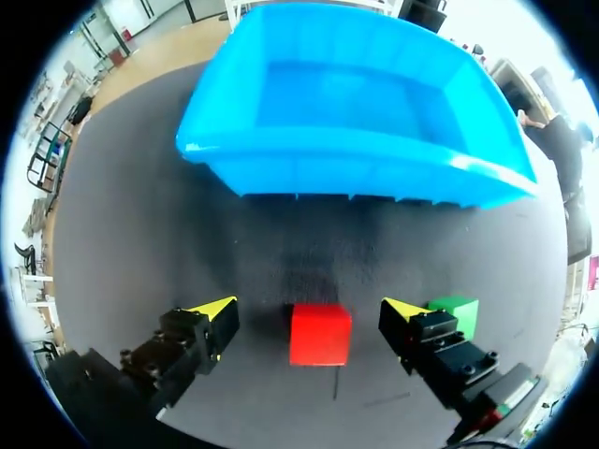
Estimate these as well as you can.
Tell me how far into the scene the spot at pixel (185, 256) sits, measured from the camera. Round it. Spell it out. Answer: Twelve centimetres
So how far away from us is the red cube at (320, 335) in this picture? Round it. Spell it out. Answer: Nine centimetres
In terms of distance from the camera, by what margin does the spot at pixel (231, 387) exceed the box at (351, 140)? Round it. Spell it out. Answer: Four centimetres
Which one's further back, the spot at pixel (268, 83) or the spot at pixel (383, 181)? Answer: The spot at pixel (268, 83)
I want to know how far the spot at pixel (335, 67) is from the camera. Round it. Spell it out. Answer: Fourteen centimetres
please estimate depth for the spot at pixel (325, 341)
Round it. Spell it out. Answer: Nine centimetres
What distance is there between the red cube at (320, 335) and the box at (351, 140)? Round it. Spell it out. Answer: Nine centimetres
Estimate depth: the spot at pixel (348, 382). Round it. Spell it out. Answer: Eleven centimetres
